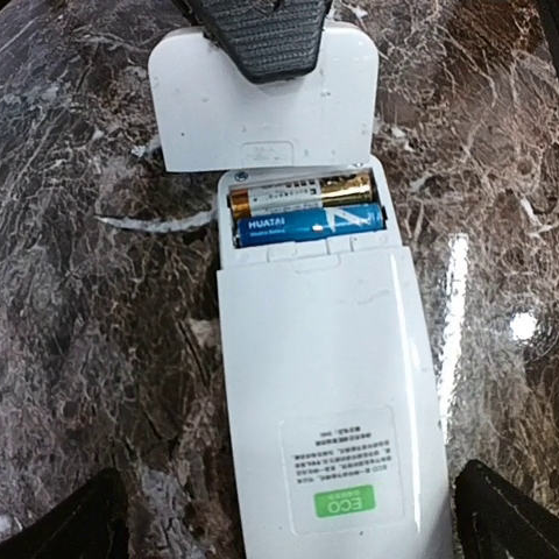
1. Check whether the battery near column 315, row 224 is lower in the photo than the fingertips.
no
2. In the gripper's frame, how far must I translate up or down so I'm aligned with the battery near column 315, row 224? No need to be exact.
2 in up
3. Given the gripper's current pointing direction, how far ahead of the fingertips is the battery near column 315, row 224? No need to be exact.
2 in
